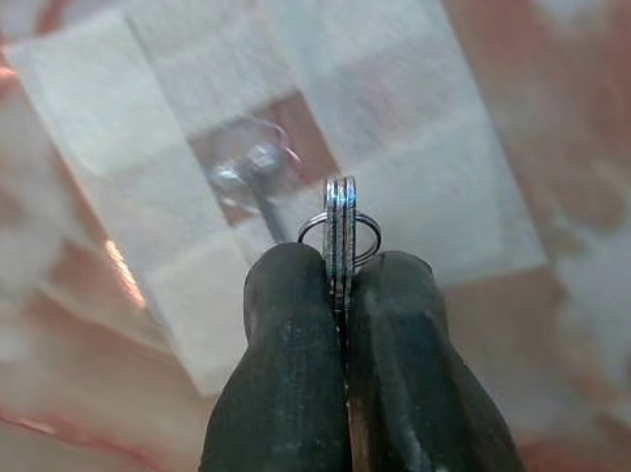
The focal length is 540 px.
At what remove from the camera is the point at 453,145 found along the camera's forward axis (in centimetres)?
11.7

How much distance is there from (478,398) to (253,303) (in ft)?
0.13

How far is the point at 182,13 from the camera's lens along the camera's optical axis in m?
0.12

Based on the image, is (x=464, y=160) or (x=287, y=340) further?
(x=464, y=160)

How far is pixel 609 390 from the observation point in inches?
5.14

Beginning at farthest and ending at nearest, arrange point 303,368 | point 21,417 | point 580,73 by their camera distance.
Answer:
1. point 21,417
2. point 580,73
3. point 303,368

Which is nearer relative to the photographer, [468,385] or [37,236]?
[468,385]

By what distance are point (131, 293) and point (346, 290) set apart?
73mm

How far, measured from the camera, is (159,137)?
128mm

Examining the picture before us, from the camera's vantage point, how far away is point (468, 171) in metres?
0.12

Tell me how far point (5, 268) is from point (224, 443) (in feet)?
0.40

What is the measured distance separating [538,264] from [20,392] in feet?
0.53

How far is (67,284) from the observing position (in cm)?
14.8

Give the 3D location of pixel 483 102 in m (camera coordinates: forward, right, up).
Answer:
(0.114, 0.036, 0.028)

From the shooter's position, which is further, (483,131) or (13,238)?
(13,238)

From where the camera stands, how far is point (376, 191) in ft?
0.41

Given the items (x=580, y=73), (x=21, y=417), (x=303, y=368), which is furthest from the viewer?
(x=21, y=417)

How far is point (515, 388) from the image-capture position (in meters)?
0.14

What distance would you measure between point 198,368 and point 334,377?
92 mm

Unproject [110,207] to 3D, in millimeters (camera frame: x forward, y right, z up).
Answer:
(137, -54, 8)

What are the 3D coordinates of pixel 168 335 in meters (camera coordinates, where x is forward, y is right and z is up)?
(0.148, -0.042, -0.028)

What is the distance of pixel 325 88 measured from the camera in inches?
4.65

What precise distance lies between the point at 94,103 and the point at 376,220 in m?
0.07
